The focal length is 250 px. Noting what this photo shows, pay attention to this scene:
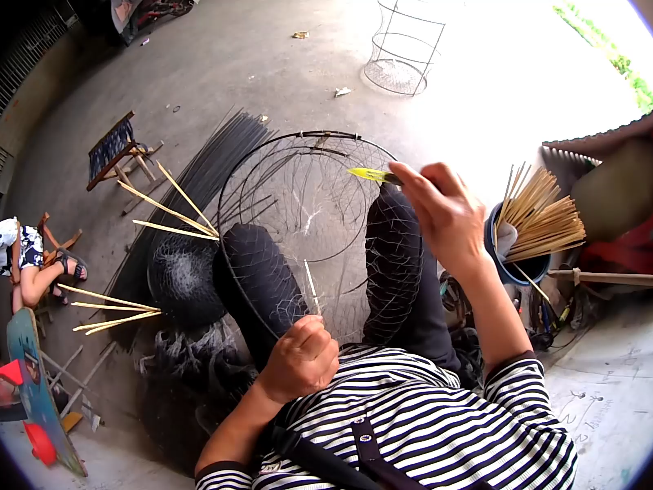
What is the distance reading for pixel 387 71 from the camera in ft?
3.273

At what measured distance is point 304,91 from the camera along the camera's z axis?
1.025m

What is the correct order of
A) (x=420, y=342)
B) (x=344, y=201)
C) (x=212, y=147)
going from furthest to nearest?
(x=212, y=147) > (x=344, y=201) > (x=420, y=342)

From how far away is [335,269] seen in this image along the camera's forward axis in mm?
813

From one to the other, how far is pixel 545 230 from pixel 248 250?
2.668ft

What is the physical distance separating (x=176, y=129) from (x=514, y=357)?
4.831 ft

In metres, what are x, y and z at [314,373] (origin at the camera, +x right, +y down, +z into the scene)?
(-0.014, 0.151, 0.268)

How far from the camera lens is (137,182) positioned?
956mm

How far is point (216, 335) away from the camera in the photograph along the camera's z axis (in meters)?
0.741

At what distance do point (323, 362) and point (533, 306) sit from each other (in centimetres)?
93.9

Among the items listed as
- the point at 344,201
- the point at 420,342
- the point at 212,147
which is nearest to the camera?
the point at 420,342

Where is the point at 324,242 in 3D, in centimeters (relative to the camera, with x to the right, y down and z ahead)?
(-0.5, -0.9, 80.2)

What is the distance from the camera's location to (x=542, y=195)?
512mm

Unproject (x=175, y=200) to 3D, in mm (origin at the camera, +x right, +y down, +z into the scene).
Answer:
(-621, -184, 887)

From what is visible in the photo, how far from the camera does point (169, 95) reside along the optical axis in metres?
1.096

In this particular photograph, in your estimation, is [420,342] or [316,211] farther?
[316,211]

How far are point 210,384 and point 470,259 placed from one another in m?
0.699

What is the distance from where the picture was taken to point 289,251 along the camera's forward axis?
81.5cm

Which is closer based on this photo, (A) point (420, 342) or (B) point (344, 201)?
(A) point (420, 342)

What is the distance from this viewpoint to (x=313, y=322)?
309 mm

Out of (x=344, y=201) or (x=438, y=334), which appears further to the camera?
(x=344, y=201)

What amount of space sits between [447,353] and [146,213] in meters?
1.173

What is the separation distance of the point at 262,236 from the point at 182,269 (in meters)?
0.450
